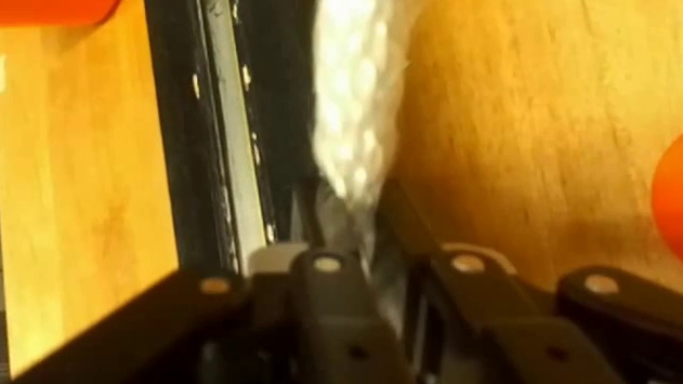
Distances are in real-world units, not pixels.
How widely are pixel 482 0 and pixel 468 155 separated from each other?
0.146 ft

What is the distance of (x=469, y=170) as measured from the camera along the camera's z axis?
0.239 meters

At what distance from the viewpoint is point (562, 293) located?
12.9 centimetres

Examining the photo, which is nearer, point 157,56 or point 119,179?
point 157,56

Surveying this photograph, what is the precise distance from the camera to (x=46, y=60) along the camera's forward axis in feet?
1.365

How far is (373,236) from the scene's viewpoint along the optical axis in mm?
164

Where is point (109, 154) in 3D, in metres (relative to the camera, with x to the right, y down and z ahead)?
(-0.112, -0.018, 0.372)

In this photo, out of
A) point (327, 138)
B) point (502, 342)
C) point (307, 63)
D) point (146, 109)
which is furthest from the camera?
point (146, 109)

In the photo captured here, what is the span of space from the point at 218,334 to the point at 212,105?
12.4 centimetres

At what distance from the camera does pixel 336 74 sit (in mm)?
157

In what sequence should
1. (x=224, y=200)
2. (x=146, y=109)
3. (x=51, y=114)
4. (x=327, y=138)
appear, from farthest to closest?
(x=51, y=114) → (x=146, y=109) → (x=224, y=200) → (x=327, y=138)

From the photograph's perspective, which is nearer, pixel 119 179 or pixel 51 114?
pixel 119 179

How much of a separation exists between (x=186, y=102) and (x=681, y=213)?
13.1 cm

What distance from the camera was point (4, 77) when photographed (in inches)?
17.77

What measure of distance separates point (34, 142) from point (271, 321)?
0.349 m

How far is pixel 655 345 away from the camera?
0.393 ft

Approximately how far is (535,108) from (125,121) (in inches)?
8.11

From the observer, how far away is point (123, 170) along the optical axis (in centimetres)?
36.3

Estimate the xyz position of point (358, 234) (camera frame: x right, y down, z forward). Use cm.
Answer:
(0.3, 0.8, 16.0)

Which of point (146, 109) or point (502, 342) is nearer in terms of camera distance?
point (502, 342)

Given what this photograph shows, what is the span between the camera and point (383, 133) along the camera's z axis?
0.161 metres

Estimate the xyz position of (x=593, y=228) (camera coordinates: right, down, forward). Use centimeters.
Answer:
(6.2, 0.9, 21.5)

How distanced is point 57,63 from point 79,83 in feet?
0.091
